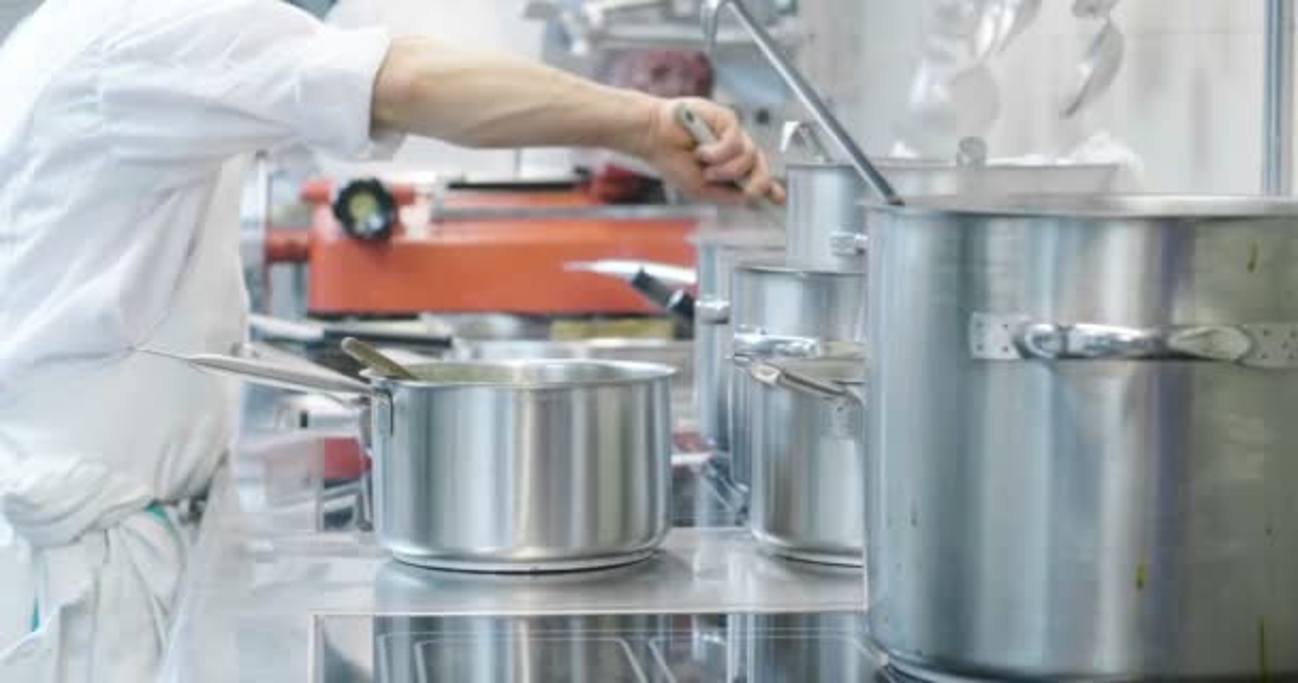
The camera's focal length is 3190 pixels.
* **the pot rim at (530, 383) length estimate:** 21 cm
